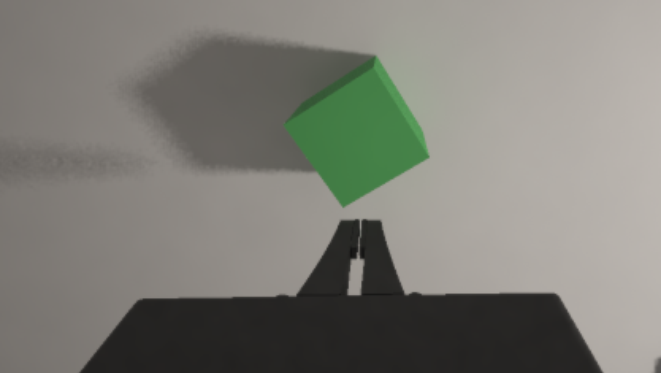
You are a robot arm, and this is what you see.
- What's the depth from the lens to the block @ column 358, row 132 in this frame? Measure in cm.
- 18.5 cm
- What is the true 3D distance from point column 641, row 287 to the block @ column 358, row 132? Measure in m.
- 0.193 m
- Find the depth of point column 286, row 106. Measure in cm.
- 22.9 cm
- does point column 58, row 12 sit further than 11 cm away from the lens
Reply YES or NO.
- YES
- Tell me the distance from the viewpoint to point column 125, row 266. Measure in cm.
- 27.5 cm
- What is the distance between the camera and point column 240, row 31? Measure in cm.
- 21.8 cm
